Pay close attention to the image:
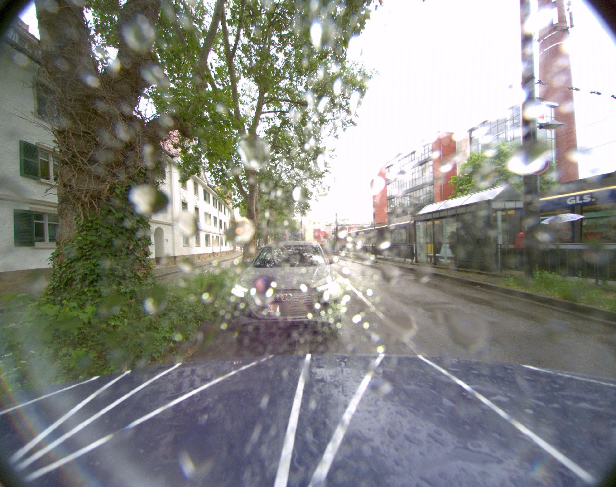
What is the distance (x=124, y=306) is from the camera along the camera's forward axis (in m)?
3.01

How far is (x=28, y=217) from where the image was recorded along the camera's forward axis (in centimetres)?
918

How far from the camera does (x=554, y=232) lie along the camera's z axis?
23.2 ft

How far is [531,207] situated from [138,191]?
12.7m

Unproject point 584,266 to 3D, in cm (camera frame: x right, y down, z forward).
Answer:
(687, 52, 539)

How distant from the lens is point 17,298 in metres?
8.15

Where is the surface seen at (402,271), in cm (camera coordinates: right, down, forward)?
(505, 137, 1165)

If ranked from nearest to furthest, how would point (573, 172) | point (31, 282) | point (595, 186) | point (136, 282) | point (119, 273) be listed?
1. point (119, 273)
2. point (136, 282)
3. point (595, 186)
4. point (31, 282)
5. point (573, 172)

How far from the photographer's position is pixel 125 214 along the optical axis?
3191 mm

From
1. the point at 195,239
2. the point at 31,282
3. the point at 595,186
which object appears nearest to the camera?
the point at 595,186

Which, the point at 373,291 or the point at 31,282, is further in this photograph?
the point at 31,282

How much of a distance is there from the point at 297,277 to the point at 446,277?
286 inches

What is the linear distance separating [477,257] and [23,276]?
18.3 meters

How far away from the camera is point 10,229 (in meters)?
8.66

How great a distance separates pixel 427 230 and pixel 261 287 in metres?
10.9

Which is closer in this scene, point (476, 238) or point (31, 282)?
point (476, 238)

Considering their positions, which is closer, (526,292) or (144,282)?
(144,282)

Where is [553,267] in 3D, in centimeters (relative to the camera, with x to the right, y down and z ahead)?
(677, 60, 600)

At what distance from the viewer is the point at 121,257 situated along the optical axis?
308 centimetres

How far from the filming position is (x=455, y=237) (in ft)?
30.7

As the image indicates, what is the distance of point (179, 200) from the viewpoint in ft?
69.1

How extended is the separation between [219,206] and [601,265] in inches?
1533

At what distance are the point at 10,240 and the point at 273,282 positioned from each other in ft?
40.8
